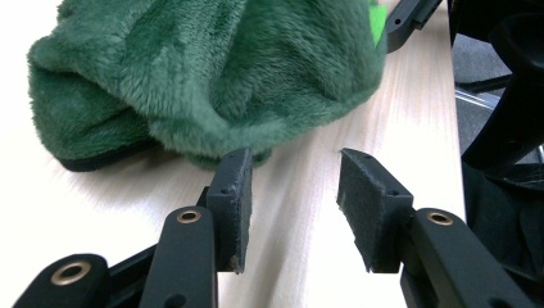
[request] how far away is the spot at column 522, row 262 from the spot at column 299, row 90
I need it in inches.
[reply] 10.1 inches.
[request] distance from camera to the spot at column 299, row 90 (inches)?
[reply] 5.5 inches.
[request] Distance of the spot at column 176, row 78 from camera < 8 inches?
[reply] Yes.
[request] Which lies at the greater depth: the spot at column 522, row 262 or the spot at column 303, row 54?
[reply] The spot at column 522, row 262.
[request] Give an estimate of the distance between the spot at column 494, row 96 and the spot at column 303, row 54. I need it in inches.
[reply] 58.7 inches.
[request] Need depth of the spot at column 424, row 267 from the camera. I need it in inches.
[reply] 2.6 inches.
